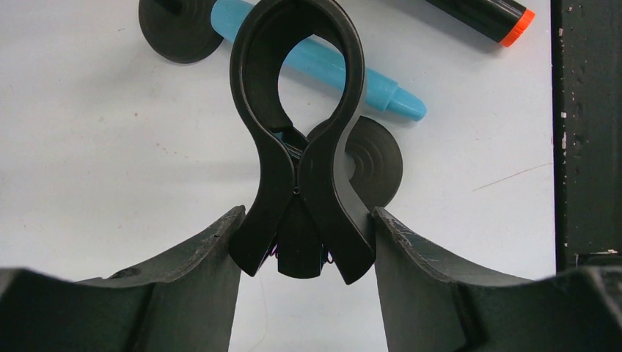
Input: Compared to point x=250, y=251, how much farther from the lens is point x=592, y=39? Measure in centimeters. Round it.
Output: 17
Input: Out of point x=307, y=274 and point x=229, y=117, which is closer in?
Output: point x=307, y=274
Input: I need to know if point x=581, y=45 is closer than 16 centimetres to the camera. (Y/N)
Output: N
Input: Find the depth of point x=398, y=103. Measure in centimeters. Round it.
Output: 30
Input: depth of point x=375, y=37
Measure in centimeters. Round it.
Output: 32
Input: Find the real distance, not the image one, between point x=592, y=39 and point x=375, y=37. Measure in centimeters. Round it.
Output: 19
